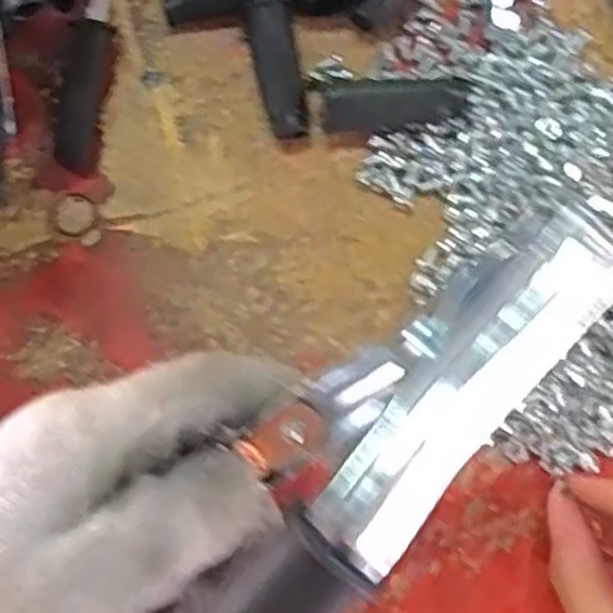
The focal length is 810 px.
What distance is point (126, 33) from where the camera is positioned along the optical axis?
0.350 m

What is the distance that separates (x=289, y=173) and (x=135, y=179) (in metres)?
0.068

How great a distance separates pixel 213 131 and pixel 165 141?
22 millimetres

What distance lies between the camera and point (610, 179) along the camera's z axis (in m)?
0.347

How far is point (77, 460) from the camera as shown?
0.218 meters

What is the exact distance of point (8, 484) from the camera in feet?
0.698

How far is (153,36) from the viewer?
350 millimetres

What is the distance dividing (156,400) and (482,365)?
9.1cm

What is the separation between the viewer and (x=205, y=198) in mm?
353

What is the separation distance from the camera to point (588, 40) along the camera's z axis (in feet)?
1.201

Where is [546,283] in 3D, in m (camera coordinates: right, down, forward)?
(0.049, -0.007, 0.182)

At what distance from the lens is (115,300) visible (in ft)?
1.140

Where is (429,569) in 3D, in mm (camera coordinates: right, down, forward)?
(46, 101, 358)

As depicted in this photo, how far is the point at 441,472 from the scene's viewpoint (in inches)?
7.25

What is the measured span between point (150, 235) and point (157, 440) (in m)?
0.144

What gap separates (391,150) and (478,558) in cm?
16.9

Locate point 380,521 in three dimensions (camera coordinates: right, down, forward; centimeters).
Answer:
(1.4, 4.2, 18.1)
